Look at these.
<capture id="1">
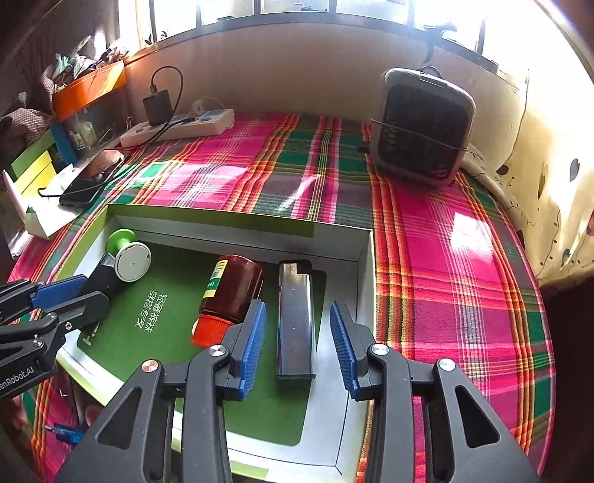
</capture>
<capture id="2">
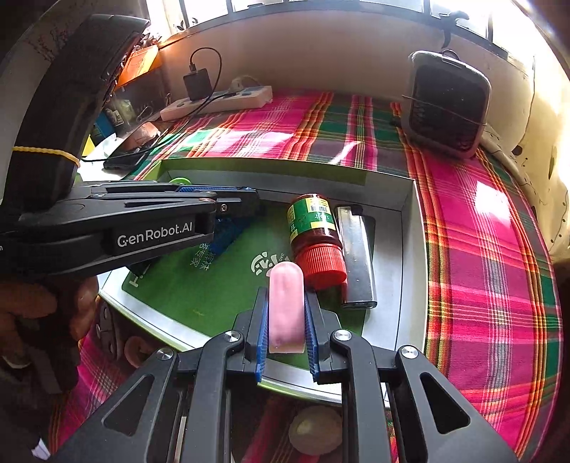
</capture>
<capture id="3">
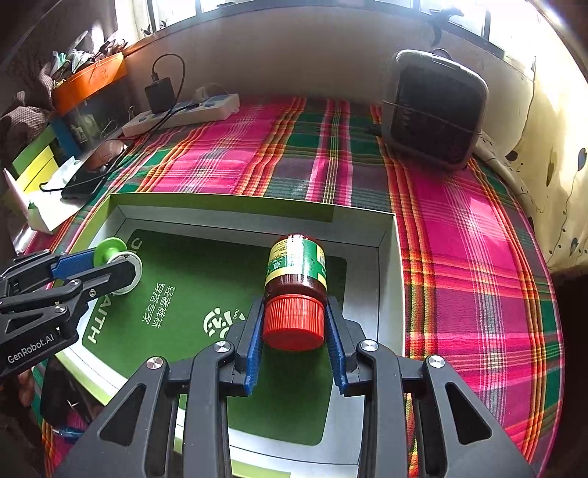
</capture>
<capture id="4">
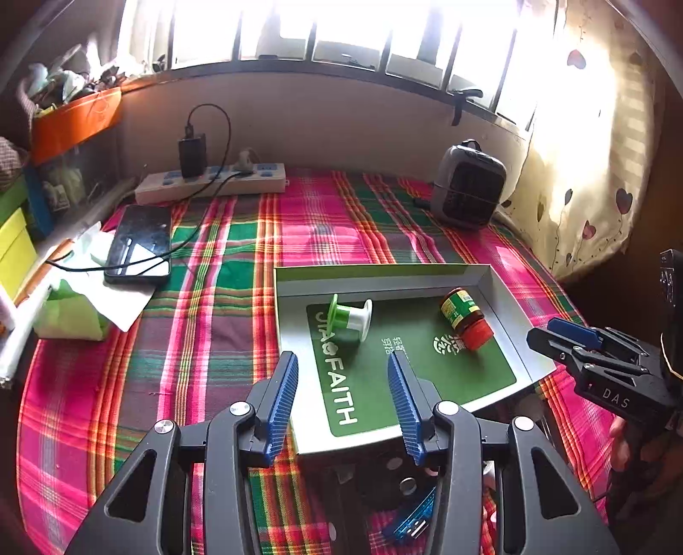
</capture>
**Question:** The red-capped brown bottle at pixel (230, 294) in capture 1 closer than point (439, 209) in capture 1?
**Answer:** yes

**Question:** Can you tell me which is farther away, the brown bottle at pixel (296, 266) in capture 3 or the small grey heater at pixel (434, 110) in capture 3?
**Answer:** the small grey heater

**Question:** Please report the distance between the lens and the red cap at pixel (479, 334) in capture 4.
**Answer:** ~216 millimetres

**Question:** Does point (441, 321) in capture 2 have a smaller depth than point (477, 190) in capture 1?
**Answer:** yes

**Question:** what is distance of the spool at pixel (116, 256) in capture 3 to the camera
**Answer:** ~123 millimetres

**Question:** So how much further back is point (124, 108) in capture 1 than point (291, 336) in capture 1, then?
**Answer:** ~287 millimetres

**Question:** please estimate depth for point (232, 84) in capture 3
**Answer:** ~370 millimetres

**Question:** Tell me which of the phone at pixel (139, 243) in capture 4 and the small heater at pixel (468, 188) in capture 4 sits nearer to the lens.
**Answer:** the phone

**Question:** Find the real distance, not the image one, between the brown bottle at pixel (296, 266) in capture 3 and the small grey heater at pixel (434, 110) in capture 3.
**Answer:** ~221 millimetres

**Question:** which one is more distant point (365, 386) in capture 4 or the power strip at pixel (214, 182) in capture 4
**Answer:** the power strip at pixel (214, 182) in capture 4

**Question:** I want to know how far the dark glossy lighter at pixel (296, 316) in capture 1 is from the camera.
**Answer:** ~132 millimetres

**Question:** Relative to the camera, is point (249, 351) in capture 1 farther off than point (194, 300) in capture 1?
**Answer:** no

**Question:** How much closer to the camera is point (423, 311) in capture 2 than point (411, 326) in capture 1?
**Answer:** 51 millimetres

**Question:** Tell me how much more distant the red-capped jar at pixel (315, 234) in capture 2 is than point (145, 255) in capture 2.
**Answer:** ~55 millimetres

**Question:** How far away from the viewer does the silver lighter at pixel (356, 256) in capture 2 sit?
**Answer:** ~134 millimetres

